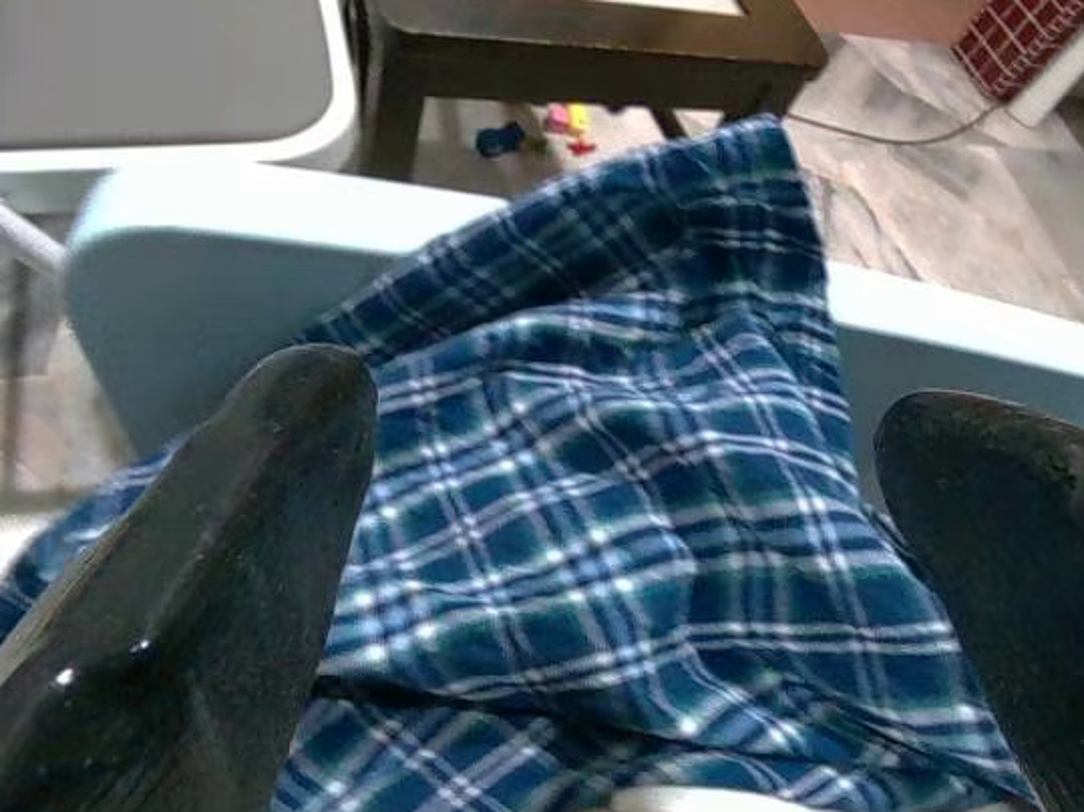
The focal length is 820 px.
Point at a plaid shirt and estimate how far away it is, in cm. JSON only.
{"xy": [600, 537], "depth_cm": 16.7}
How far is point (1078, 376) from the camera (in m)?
0.286
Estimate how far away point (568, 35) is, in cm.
65.3
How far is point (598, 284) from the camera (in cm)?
20.5
